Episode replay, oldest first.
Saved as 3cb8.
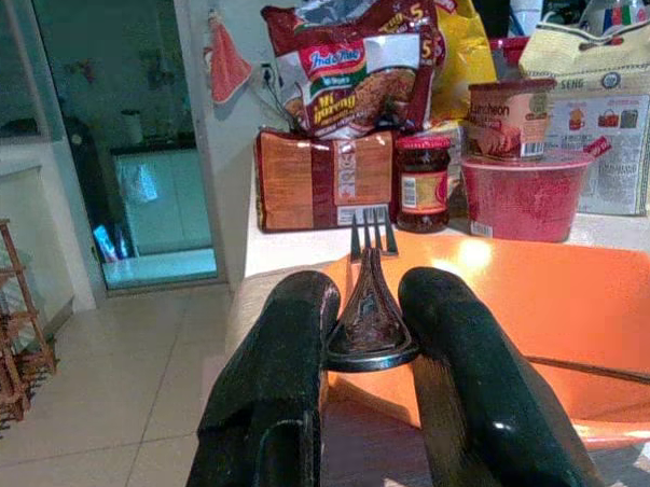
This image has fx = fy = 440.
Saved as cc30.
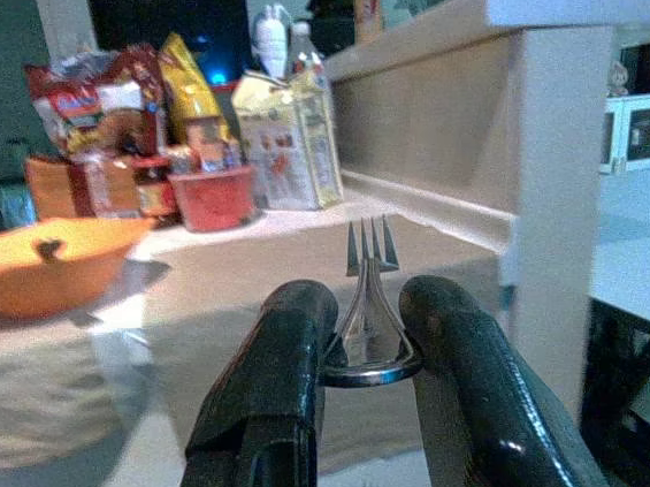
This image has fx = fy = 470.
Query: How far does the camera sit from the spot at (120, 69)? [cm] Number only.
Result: 69.9
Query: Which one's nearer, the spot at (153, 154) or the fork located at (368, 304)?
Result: fork located at (368, 304)
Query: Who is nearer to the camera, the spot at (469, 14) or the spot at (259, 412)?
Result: spot at (259, 412)
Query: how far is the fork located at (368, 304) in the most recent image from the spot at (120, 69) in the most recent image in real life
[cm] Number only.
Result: 72.0
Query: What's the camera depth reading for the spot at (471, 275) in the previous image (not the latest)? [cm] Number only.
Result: 27.8
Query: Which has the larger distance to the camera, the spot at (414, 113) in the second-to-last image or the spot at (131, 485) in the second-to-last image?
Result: spot at (131, 485) in the second-to-last image
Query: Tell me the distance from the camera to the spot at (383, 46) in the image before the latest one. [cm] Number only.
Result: 46.7
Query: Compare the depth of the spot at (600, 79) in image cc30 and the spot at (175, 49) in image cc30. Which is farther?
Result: spot at (175, 49) in image cc30
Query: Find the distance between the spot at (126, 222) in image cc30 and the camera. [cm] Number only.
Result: 48.5
